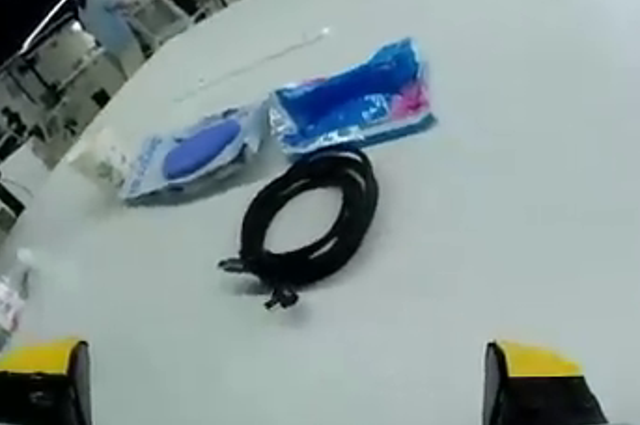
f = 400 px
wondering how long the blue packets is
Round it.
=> Roughly 13 cm
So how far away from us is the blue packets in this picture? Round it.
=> Roughly 31 cm
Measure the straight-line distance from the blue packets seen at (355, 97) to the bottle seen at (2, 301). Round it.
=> Roughly 47 cm
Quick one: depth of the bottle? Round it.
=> Roughly 38 cm
